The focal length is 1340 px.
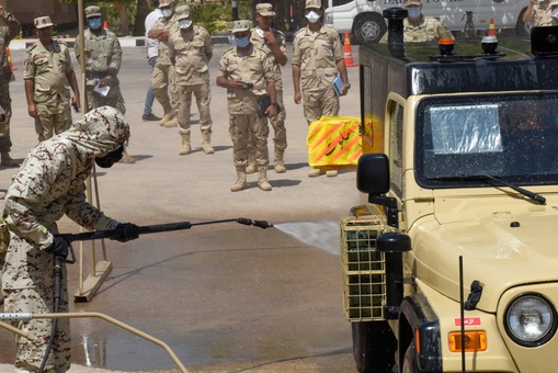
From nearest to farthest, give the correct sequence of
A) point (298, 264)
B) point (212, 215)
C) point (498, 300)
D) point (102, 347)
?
1. point (498, 300)
2. point (102, 347)
3. point (298, 264)
4. point (212, 215)

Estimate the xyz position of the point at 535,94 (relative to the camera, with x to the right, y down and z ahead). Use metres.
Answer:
(1.23, -0.44, 6.47)

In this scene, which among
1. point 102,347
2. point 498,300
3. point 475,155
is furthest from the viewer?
point 102,347

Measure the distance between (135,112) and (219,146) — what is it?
15.3ft

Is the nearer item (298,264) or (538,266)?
(538,266)

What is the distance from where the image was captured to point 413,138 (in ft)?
21.1

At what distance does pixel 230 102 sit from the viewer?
49.4 feet

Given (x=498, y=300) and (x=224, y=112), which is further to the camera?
(x=224, y=112)

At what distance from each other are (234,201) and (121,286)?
11.6 feet

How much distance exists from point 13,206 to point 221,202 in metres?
6.91

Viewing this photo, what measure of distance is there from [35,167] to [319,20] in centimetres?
1049

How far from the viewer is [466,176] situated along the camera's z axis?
6.38 metres

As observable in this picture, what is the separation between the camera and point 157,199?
14299 millimetres

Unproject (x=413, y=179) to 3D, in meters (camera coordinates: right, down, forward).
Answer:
(0.64, -0.03, 6.40)

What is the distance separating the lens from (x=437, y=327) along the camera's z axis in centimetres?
530

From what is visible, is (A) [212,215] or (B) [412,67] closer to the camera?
(B) [412,67]

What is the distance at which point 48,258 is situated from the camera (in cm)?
734

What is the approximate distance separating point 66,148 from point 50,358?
1148mm

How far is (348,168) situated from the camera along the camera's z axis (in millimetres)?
11300

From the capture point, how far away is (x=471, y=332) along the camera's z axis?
5253 mm

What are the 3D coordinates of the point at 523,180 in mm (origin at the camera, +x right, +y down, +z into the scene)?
(1155, -28, 6352)

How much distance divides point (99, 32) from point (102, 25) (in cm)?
34

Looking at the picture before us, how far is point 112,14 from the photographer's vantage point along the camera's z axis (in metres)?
45.0
